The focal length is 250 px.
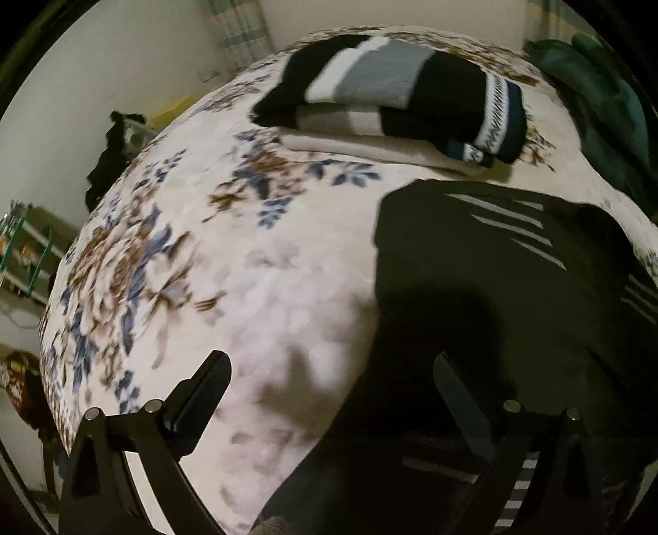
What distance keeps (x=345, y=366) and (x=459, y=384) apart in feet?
0.34

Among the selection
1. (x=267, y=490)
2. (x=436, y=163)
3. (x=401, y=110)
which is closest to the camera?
(x=267, y=490)

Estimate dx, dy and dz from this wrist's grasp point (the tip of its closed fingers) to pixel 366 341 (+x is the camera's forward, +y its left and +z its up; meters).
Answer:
(0.050, -0.025, -0.011)

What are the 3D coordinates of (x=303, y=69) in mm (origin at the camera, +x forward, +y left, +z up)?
(206, 31, 229)

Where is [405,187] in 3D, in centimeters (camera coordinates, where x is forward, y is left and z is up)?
(23.1, -7.3, 9.1)

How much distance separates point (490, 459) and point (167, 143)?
0.65 m

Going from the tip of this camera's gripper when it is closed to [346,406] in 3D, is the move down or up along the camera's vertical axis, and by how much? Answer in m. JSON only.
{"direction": "down", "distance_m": 0.053}

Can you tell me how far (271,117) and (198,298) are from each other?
21.5 cm

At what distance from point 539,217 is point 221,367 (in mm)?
280

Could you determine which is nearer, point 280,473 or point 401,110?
point 280,473

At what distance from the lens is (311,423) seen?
0.16m

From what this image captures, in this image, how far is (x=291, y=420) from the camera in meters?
0.16

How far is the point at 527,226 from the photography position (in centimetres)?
17.7

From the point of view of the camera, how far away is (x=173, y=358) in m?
0.20

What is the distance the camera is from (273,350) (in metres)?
0.19

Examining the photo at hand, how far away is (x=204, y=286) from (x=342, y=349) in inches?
5.61

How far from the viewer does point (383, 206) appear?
0.738ft

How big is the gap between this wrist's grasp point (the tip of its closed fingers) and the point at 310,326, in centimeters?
6.5

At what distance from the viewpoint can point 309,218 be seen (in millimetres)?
236

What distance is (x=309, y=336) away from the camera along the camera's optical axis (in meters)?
0.19

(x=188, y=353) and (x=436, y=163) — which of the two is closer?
(x=188, y=353)

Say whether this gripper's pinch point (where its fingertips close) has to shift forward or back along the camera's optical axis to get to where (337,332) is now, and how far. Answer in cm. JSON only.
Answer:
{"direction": "forward", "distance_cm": 5.7}

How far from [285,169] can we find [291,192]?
0.04 m

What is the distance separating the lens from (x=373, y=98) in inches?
7.10

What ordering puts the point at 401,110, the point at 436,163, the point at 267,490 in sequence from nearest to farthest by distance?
the point at 267,490
the point at 401,110
the point at 436,163

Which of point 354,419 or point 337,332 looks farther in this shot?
point 337,332

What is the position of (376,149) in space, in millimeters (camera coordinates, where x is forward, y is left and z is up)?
(249, -48, 141)
